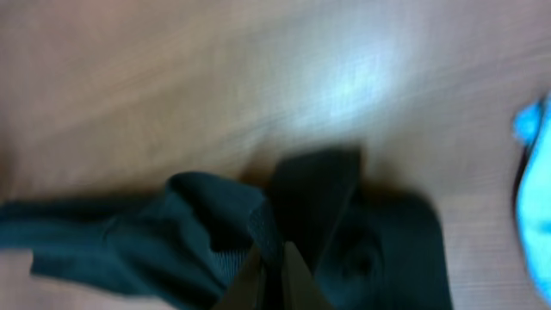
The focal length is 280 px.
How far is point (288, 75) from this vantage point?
29.2 centimetres

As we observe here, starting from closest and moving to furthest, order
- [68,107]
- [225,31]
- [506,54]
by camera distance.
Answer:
[506,54] → [225,31] → [68,107]

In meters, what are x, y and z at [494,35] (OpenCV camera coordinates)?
(0.185, -0.099, 0.231)

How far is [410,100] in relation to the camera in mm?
258

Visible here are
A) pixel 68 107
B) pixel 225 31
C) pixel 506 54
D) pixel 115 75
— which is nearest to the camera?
pixel 506 54

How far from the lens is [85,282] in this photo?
1.408 feet

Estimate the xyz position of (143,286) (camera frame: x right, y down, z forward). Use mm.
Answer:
(-171, 175, 366)

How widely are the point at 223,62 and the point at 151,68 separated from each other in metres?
0.102

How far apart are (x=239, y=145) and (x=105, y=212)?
232mm

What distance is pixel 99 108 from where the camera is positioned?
0.383m

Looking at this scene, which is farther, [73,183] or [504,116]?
[73,183]

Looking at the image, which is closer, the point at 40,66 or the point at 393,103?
the point at 393,103

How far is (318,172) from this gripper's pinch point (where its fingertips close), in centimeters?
20.1

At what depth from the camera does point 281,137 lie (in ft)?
0.996

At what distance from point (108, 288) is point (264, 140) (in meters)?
0.333

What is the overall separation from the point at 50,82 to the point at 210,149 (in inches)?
11.12

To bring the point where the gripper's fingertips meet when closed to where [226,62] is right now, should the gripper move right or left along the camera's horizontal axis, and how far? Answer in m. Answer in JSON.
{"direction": "left", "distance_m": 0.051}

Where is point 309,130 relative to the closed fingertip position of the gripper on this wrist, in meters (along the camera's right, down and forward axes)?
(0.038, -0.059, 0.198)

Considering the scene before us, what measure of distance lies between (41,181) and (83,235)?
0.457ft

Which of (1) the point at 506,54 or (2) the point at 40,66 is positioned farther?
(2) the point at 40,66

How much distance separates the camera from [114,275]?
40.0 centimetres

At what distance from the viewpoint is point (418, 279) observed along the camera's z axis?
10.11 inches

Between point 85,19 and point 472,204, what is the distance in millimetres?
503

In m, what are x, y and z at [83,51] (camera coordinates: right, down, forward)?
(-0.259, -0.141, 0.379)

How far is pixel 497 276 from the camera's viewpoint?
255 mm

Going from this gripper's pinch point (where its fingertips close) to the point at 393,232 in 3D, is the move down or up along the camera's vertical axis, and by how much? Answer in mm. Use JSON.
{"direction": "down", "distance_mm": 37}

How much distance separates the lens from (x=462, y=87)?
24.4 centimetres
